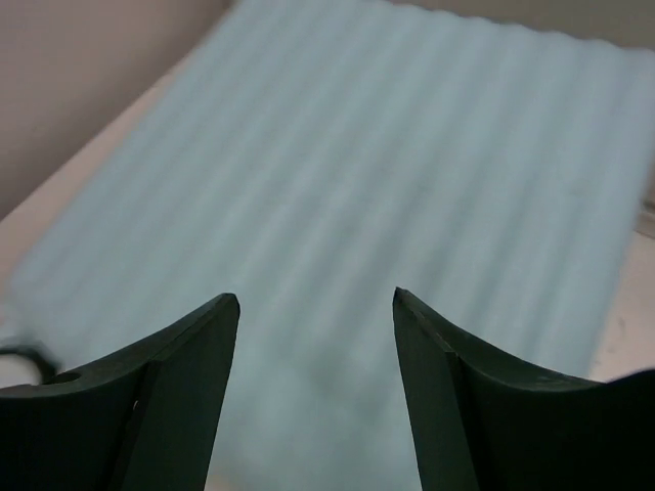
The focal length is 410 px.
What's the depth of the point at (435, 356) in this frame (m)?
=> 0.091 meters
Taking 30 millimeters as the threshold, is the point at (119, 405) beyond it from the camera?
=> yes
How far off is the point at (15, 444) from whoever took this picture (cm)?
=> 4.9 centimeters
